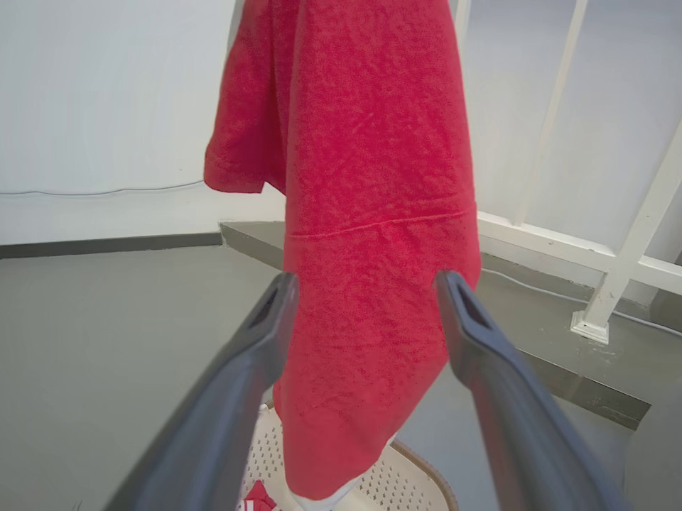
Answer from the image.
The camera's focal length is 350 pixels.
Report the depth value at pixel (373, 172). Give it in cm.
about 17.2 centimeters
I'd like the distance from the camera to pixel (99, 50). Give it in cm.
about 80.0 centimeters
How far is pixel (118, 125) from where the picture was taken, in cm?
about 89.8 centimeters
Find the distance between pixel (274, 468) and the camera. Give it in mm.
about 507 millimeters
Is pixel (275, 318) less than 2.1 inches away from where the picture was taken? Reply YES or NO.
NO
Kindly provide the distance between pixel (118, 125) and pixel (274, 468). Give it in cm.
about 89.3 centimeters
